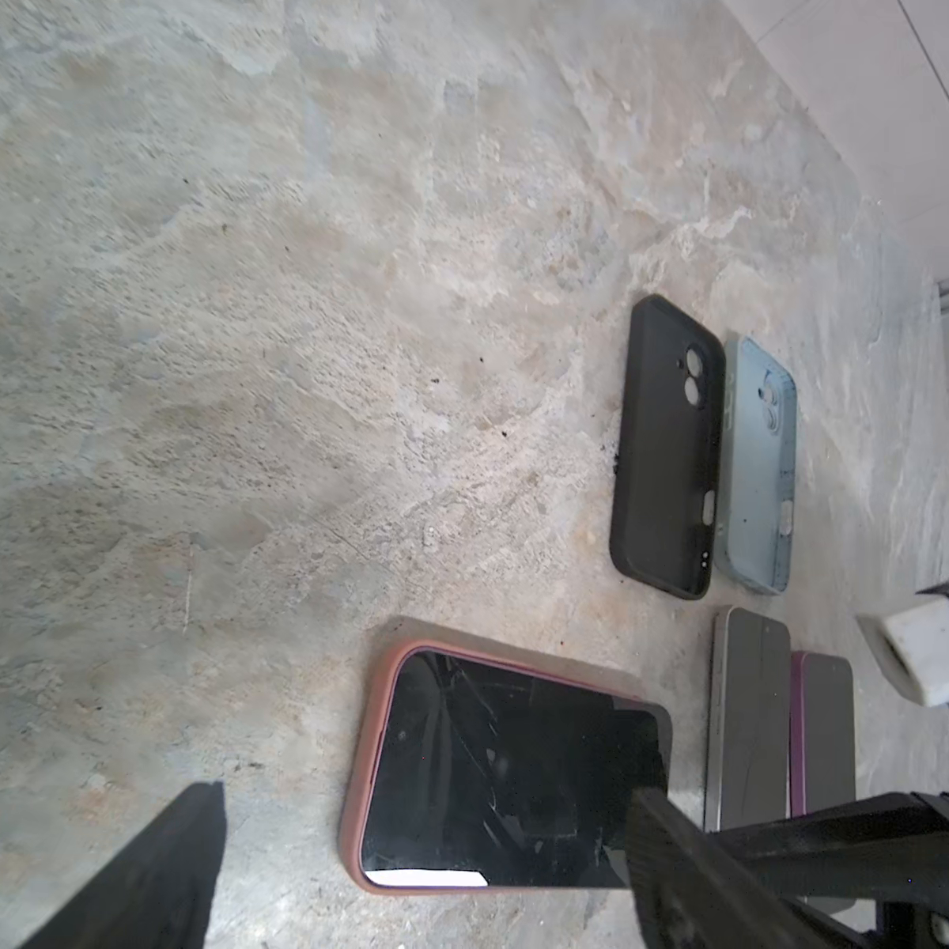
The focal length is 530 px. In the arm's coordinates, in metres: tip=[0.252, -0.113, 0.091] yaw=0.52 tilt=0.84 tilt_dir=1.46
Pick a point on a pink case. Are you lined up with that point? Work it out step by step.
Pink case: at (361, 757)
Where the gripper would land if it went straight down: (267, 727)
Offset right in the picture: about 0.032 m
Offset up in the picture: about -0.013 m
Picture right, in the arm's axes = (cos(yaw), sin(yaw)) = (cos(0.52), sin(0.52)) = (0.868, 0.497)
Picture up, in the arm's axes = (-sin(yaw), cos(yaw)) = (-0.497, 0.868)
Move = offset right * picture right + offset up * picture up = 0.032 * (0.868, 0.497) + (-0.013) * (-0.497, 0.868) = (0.034, 0.005) m
New position = tip + move = (0.252, -0.113) + (0.034, 0.005) = (0.286, -0.108) m
Length of the move = sqrt(0.034^2 + 0.005^2) = 0.034 m
Lined up (within 0.02 m)? 0.034 >= 0.02, so no
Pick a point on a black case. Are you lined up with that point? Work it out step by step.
Black case: at (669, 448)
Where the gripper would land if it went straight down: (267, 727)
Offset right in the picture: about 0.214 m
Offset up in the picture: about 0.114 m
Picture right, in the arm's axes = (cos(yaw), sin(yaw)) = (cos(0.52), sin(0.52)) = (0.868, 0.497)
Picture up, in the arm's axes = (-sin(yaw), cos(yaw)) = (-0.497, 0.868)
Move = offset right * picture right + offset up * picture up = 0.214 * (0.868, 0.497) + 0.114 * (-0.497, 0.868) = (0.129, 0.205) m
New position = tip + move = (0.252, -0.113) + (0.129, 0.205) = (0.381, 0.092) m
Length of the move = sqrt(0.129^2 + 0.205^2) = 0.242 m
Lined up (within 0.02 m)? 0.242 >= 0.02, so no
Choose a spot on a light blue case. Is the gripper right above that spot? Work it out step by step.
Light blue case: at (760, 468)
Where the gripper would land if it went straight down: (267, 727)
Offset right in the picture: about 0.318 m
Offset up in the picture: about 0.117 m
Picture right, in the arm's axes = (cos(yaw), sin(yaw)) = (cos(0.52), sin(0.52)) = (0.868, 0.497)
Picture up, in the arm's axes = (-sin(yaw), cos(yaw)) = (-0.497, 0.868)
Move = offset right * picture right + offset up * picture up = 0.318 * (0.868, 0.497) + 0.117 * (-0.497, 0.868) = (0.218, 0.260) m
New position = tip + move = (0.252, -0.113) + (0.218, 0.260) = (0.470, 0.147) m
Length of the move = sqrt(0.218^2 + 0.260^2) = 0.339 m
Lined up (within 0.02 m)? 0.339 >= 0.02, so no
